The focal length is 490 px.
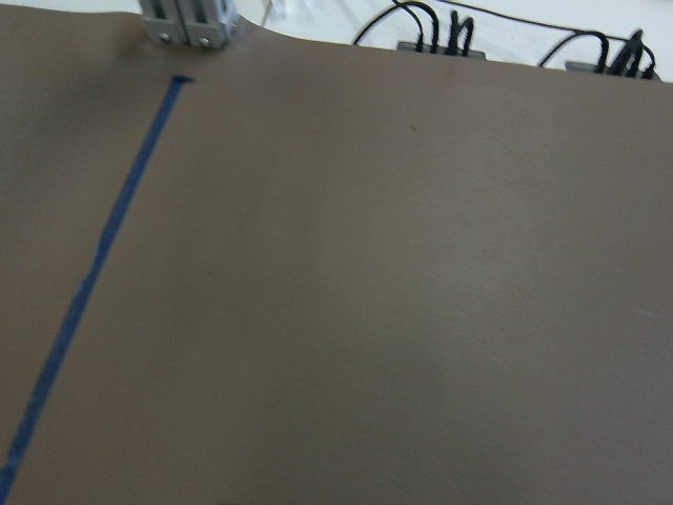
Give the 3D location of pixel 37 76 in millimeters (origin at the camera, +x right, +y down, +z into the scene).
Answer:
(-236, -137, 381)

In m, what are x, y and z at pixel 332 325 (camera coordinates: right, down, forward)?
(-0.003, 0.045, 0.293)

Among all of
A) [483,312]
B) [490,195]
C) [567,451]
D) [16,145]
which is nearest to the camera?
[567,451]

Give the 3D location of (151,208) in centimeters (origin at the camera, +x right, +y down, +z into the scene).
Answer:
(-12.5, -2.8, 32.8)

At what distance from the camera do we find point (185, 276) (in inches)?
12.09

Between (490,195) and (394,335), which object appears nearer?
(394,335)

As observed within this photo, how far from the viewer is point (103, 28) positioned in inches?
15.74

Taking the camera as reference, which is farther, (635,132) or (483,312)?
(635,132)

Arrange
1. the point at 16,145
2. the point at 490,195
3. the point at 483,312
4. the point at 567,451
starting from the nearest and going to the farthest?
the point at 567,451, the point at 483,312, the point at 490,195, the point at 16,145

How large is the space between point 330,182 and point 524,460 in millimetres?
205

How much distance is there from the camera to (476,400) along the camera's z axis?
0.896 ft

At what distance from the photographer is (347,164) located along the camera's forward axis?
34.2 cm

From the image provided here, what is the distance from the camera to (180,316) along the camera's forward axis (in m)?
0.29

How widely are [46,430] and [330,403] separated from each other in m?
0.16

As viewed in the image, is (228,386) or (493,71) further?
(493,71)

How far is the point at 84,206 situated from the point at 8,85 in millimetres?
138

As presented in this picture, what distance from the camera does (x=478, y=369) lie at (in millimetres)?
280

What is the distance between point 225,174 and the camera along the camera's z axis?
340 mm

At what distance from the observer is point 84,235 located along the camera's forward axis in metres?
0.32

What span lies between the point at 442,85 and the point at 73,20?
12.24 inches

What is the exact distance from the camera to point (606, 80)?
0.38 m

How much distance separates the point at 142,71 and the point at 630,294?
382 mm

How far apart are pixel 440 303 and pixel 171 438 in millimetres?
172
